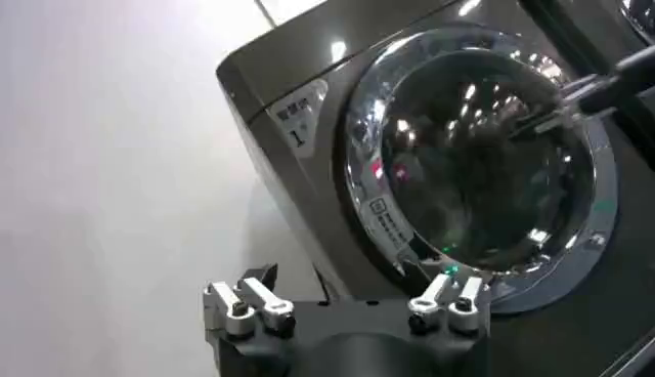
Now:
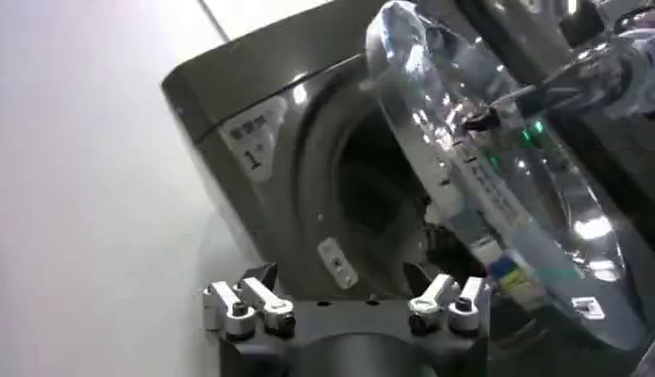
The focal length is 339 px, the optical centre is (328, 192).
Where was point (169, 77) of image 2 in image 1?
[223, 63]
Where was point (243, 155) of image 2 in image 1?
[288, 134]
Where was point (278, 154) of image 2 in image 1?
[321, 132]
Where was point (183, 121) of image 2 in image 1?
[236, 104]
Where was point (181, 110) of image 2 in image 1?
[233, 94]
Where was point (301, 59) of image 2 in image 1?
[341, 41]
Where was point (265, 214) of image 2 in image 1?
[310, 188]
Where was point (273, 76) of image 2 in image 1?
[315, 59]
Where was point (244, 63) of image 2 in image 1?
[288, 47]
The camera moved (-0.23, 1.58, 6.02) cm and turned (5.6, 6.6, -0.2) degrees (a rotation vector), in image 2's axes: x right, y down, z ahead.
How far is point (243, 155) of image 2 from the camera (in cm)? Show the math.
Same point in image 1: (288, 134)
Lens distortion: small
Corrected for the turn = (288, 134) rotated by (-5.6, -6.6, 0.2) degrees = (249, 167)
Disparity in y = 167 - 155 = 12 px
Pixels from centre = 167 - 192 = -25 px
Depth = (focal length * move down - pixels from centre * move ahead) / disparity = (339 * 1.58 - (-25) * 6.02) / 12 = (535.62 - (-150.5)) / 12 = 686.12 / 12 = 57.2 cm
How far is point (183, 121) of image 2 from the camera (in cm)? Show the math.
Same point in image 1: (236, 104)
Lens distortion: small
Corrected for the turn = (236, 104) rotated by (-5.6, -6.6, 0.2) degrees = (195, 136)
Disparity in y = 136 - 121 = 15 px
Pixels from centre = 136 - 192 = -56 px
Depth = (focal length * move down - pixels from centre * move ahead) / disparity = (339 * 1.58 - (-56) * 6.02) / 15 = (535.62 - (-337.12)) / 15 = 872.74 / 15 = 58.2 cm
